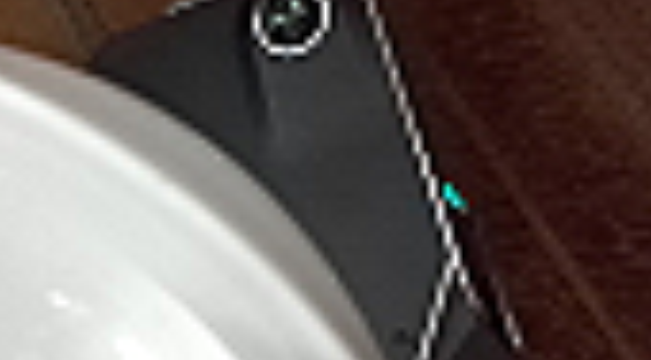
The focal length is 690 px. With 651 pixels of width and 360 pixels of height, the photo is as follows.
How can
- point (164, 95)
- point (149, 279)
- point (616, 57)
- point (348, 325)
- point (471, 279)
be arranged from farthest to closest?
point (616, 57) → point (164, 95) → point (471, 279) → point (149, 279) → point (348, 325)

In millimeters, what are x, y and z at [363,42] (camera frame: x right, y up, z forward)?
(28, 107, 554)

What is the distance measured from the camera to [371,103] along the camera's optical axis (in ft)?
1.784

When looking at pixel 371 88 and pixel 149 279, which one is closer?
pixel 149 279

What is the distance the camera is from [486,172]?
2.330 feet

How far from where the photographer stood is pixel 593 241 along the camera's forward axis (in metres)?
0.682

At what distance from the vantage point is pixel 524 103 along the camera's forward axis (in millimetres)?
712

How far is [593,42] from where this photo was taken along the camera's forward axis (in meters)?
0.708

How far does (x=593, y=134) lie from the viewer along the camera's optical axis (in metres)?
0.696

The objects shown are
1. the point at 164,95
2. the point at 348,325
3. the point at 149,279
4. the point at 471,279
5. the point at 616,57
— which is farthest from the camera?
the point at 616,57

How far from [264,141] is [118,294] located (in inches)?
16.32

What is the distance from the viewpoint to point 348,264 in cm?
51.6

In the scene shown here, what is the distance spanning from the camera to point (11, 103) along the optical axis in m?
0.101

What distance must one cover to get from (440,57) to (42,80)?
2.149ft

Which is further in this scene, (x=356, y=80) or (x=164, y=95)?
(x=164, y=95)

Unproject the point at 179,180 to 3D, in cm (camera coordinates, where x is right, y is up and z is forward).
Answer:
(-2.3, 0.0, 10.6)

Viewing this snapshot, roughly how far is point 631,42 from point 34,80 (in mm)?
688

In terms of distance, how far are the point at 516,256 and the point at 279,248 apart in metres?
0.612

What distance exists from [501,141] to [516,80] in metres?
0.062

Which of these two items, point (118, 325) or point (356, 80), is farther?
point (356, 80)

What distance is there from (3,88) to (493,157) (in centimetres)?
64.6

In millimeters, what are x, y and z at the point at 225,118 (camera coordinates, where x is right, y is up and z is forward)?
(-83, 51, 571)

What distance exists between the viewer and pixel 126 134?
0.108 metres
